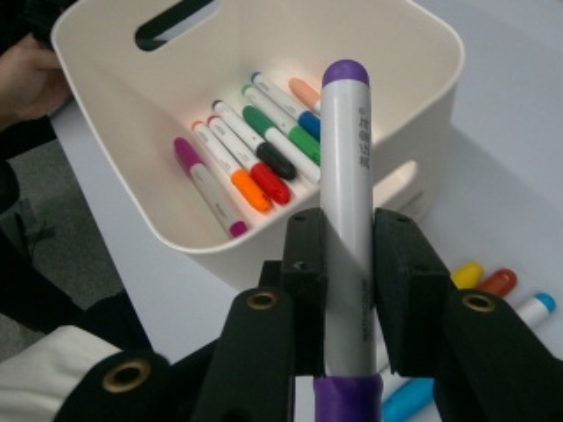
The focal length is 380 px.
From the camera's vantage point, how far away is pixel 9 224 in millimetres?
1402

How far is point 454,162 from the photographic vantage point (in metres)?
0.315

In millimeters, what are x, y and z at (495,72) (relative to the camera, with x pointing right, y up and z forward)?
(203, 131, 347)

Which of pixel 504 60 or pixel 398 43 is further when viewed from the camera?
pixel 504 60

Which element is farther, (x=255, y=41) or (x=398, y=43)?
(x=255, y=41)

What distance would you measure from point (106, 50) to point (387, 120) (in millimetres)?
238

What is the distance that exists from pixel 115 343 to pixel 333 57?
362 millimetres

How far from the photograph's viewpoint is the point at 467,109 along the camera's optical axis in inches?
13.23

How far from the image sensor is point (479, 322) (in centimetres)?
5.9

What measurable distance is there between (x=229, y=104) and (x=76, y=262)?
3.568 feet

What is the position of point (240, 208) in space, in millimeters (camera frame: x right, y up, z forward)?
(-36, 2, 345)

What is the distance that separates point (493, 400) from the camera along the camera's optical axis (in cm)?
4.5

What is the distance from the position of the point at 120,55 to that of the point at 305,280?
0.329m

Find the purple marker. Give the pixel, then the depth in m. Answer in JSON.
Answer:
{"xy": [345, 166], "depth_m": 0.097}

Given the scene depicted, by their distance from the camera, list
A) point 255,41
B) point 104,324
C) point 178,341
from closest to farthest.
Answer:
point 178,341 < point 255,41 < point 104,324

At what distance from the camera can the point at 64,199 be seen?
1.421 meters

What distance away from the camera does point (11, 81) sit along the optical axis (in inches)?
16.04

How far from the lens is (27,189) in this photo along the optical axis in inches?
58.93
